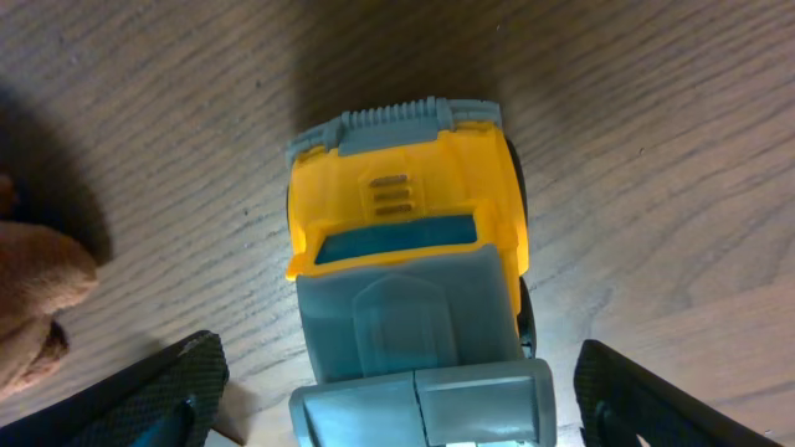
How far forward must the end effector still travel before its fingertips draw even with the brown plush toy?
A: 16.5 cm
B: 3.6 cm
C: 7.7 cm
B
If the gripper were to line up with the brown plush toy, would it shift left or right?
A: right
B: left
B
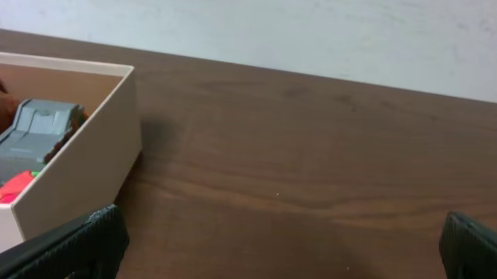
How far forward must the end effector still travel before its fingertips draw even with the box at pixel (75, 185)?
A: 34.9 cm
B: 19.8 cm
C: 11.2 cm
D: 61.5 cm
C
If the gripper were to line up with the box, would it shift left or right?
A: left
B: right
A
